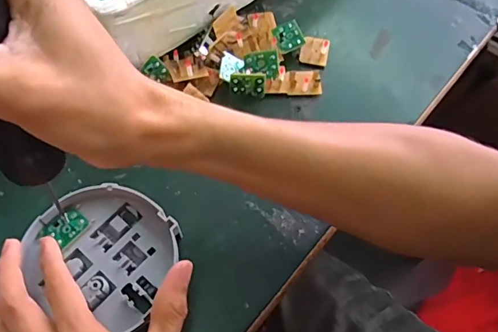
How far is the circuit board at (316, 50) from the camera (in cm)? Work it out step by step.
Opposite edges: (316, 37), (311, 65)
Actual span ≈ 2.6 cm
Apparent span = √((316 − 311)² + (65 − 37)²) = 28 px
Focal length ≈ 450 px
Distance from the camera = focal length × actual span / apparent span = 450 × 2.6 / 28 = 41.8 cm
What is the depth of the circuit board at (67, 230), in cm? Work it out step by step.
Opposite edges: (40, 237), (73, 207)
Actual span ≈ 3.2 cm
Apparent span = √((73 − 40)² + (237 − 207)²) = 45 px
Distance from the camera = focal length × actual span / apparent span = 450 × 3.2 / 45 = 32.0 cm
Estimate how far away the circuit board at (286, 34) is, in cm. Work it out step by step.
Opposite edges: (283, 23), (295, 50)
Actual span ≈ 2.6 cm
Apparent span = √((295 − 283)² + (50 − 23)²) = 30 px
Distance from the camera = focal length × actual span / apparent span = 450 × 2.6 / 30 = 39.0 cm
